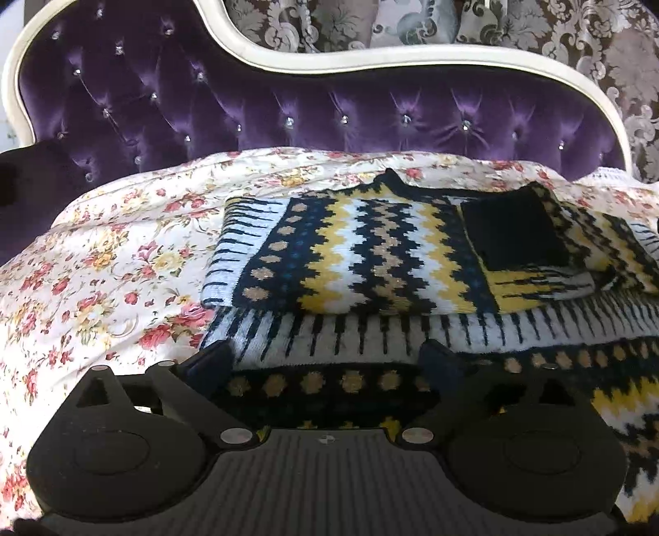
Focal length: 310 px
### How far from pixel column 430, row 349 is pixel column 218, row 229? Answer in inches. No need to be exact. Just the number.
8

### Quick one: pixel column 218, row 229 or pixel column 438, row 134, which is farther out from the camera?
pixel column 438, row 134

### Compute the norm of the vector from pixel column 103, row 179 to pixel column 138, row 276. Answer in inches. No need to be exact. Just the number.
15

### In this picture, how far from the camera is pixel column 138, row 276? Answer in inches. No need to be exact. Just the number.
8

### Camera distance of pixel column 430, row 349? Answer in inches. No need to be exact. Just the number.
5

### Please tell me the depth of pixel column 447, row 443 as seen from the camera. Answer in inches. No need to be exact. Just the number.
2

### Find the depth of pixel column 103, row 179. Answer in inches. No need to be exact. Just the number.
17

